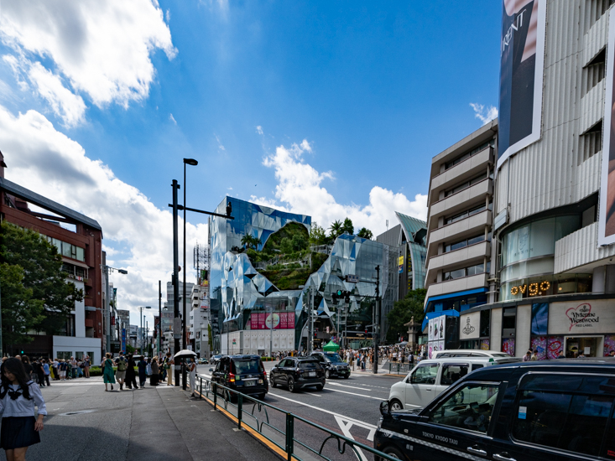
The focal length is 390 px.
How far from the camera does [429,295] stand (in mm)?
41516

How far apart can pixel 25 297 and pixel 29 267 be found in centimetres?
561

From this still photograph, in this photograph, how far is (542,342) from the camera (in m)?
22.0

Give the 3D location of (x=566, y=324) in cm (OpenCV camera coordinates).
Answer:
(1374, 500, 2095)

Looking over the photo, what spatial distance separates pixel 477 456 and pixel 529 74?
28270 millimetres

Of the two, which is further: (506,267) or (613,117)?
(506,267)

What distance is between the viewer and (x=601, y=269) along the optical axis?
20.8m

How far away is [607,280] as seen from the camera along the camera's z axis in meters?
20.5

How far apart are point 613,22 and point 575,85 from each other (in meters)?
4.32

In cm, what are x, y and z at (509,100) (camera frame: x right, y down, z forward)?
(1413, -912, 2758)

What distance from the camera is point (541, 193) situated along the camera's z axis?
2402 cm

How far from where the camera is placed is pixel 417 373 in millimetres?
10219

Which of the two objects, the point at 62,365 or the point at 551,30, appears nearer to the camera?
the point at 551,30

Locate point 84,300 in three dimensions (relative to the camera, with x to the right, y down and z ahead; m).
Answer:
(-28.87, 9.06, 50.44)

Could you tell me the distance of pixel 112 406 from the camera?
13211 millimetres

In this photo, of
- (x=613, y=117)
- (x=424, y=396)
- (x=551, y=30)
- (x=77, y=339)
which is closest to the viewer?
(x=424, y=396)

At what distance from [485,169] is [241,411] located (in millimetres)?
32892

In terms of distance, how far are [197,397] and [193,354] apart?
22.1ft

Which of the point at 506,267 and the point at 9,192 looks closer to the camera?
the point at 506,267

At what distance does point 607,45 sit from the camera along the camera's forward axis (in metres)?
20.1

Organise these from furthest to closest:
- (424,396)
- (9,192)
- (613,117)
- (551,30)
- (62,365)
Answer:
1. (9,192)
2. (62,365)
3. (551,30)
4. (613,117)
5. (424,396)

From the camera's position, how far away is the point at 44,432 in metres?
9.19

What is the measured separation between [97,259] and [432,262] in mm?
44557
